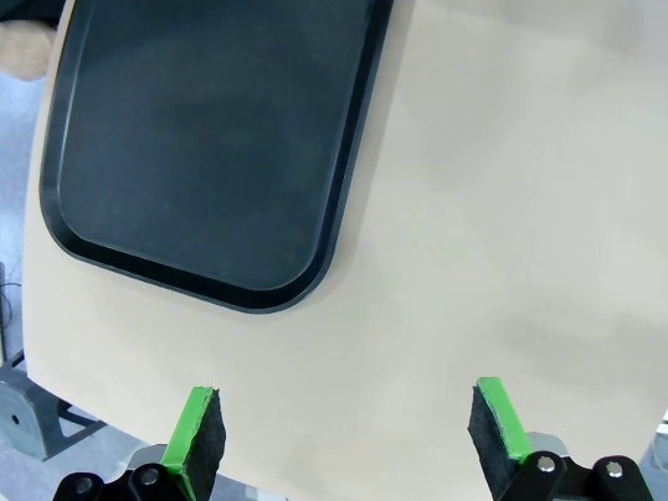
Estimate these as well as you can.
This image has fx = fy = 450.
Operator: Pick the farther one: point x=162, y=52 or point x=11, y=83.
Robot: point x=11, y=83
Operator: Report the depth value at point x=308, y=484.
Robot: 0.349 metres
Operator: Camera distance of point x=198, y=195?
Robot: 0.318 metres
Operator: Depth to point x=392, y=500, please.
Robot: 0.338 metres
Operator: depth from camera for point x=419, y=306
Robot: 0.306 metres
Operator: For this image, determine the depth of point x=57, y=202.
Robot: 0.342 metres
